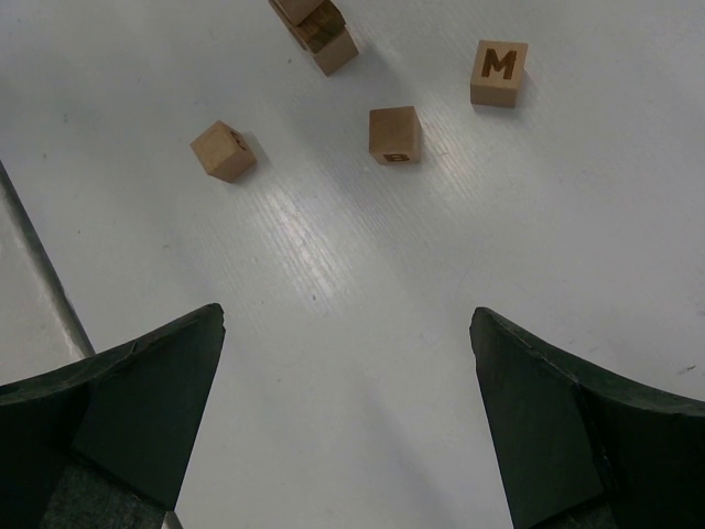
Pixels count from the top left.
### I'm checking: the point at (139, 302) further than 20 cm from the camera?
yes

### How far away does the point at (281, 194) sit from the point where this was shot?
33.0 cm

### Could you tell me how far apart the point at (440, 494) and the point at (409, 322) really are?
11.6 cm

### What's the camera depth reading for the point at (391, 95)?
31.1 cm

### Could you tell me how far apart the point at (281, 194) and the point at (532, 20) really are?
21.2 cm

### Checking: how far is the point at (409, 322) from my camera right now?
30.0 cm

